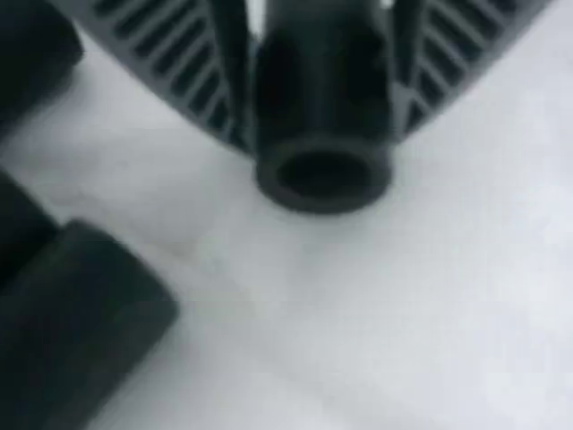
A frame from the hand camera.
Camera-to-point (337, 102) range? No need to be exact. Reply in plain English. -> It's roughly 4in from the lens.
